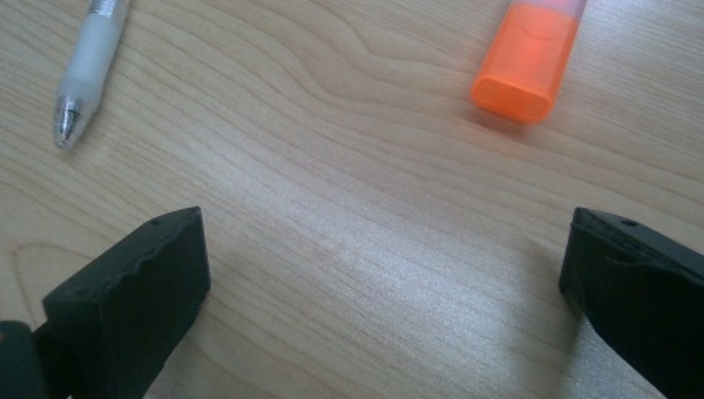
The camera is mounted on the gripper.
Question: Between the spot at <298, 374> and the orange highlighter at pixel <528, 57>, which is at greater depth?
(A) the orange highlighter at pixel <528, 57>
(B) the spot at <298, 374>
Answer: A

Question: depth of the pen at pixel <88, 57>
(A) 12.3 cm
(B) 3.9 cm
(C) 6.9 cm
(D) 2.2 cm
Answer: A

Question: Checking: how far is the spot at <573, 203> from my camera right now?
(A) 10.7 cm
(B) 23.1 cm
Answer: A

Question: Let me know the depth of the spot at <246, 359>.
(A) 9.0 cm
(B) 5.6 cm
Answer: A

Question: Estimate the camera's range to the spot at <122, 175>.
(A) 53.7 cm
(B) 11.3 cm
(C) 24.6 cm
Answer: B

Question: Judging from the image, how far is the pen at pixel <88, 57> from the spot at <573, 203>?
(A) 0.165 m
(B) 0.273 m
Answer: A

